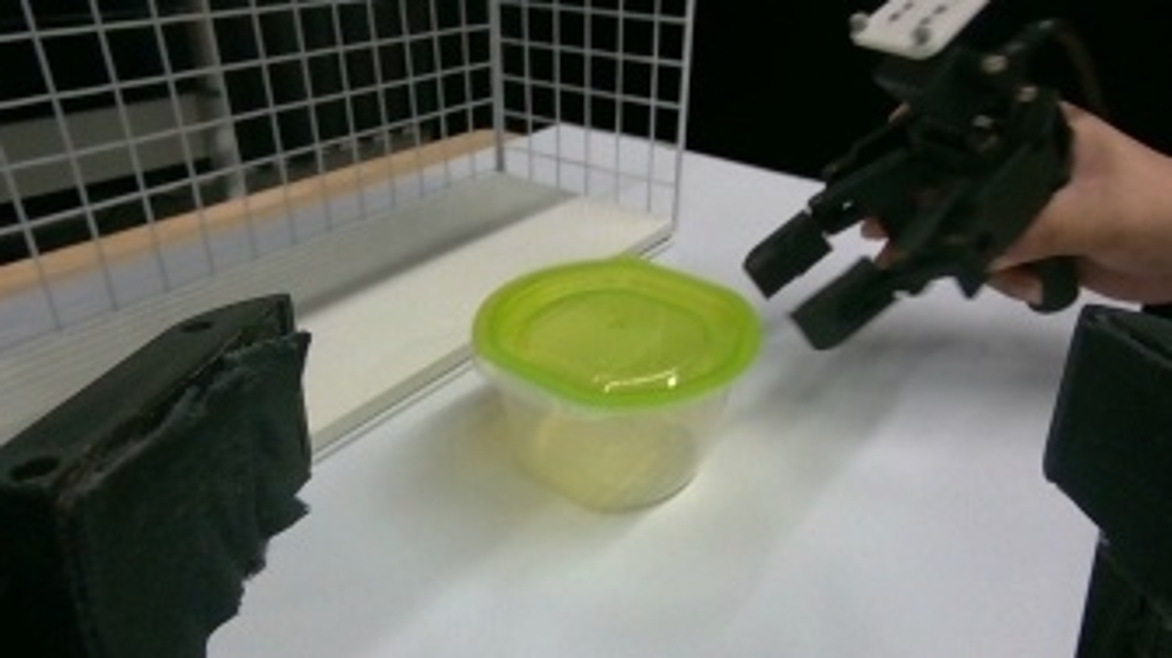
Looking at the container, how wide is it?
[A] 3.5 cm
[B] 5.8 cm
[C] 2.1 cm
[D] 9.5 cm
D
What distance separates the container from the camera?
[A] 19.0 cm
[B] 44.5 cm
[C] 29.1 cm
[D] 68.0 cm
C
